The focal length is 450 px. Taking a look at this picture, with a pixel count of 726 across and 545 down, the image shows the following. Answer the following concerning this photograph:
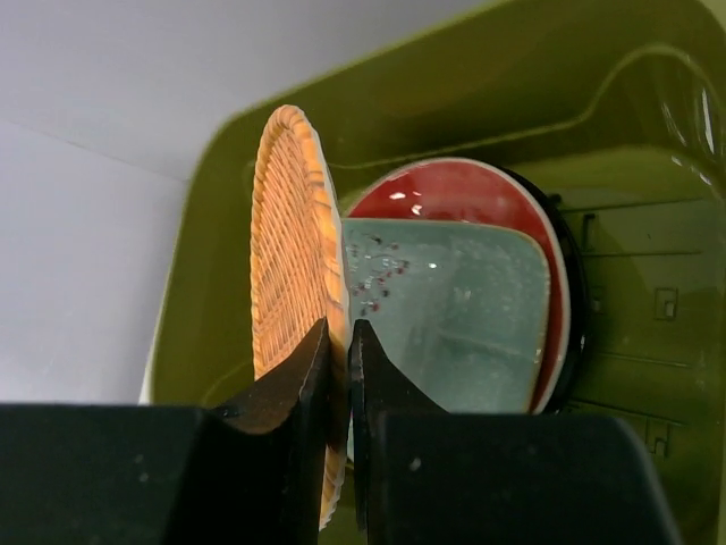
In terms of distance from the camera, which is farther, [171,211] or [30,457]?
[171,211]

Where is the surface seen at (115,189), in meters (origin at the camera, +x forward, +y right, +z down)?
(0.763, -0.430, -0.156)

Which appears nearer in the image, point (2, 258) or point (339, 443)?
point (339, 443)

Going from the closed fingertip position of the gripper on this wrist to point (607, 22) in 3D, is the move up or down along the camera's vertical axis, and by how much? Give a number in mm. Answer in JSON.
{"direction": "up", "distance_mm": 123}

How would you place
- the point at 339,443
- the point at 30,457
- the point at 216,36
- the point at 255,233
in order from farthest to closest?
the point at 216,36 > the point at 255,233 > the point at 339,443 > the point at 30,457

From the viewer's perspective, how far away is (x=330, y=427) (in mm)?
117

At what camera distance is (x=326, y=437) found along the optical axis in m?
0.121

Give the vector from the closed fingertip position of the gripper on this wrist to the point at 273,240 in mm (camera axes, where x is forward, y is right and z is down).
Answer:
(74, -39, -36)

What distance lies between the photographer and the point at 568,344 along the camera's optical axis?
22.3cm

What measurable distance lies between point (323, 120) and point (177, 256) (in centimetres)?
16.9

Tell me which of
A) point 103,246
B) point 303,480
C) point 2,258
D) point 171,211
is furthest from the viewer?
point 171,211

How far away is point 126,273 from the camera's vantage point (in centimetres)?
78.7

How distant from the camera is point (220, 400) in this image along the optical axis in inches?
15.59

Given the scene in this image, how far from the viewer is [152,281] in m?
0.819

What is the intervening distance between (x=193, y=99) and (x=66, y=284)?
44.0 centimetres

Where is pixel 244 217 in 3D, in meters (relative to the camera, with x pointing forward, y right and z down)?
(0.412, -0.110, -0.057)

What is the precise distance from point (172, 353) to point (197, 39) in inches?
10.37

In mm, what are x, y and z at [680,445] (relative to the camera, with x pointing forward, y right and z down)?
(233, 168, 88)

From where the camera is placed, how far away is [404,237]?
0.299 metres

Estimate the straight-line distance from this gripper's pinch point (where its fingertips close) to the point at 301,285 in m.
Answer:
0.053

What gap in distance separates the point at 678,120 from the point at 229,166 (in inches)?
12.70

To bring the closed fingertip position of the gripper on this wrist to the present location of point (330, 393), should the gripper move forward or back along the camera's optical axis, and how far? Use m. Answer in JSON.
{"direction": "back", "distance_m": 0.030}

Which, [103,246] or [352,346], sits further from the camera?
[103,246]

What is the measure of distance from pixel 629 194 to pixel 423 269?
0.445 ft

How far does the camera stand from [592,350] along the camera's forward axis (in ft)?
0.899

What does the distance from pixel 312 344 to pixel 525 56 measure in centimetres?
18.9

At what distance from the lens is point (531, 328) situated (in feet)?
0.733
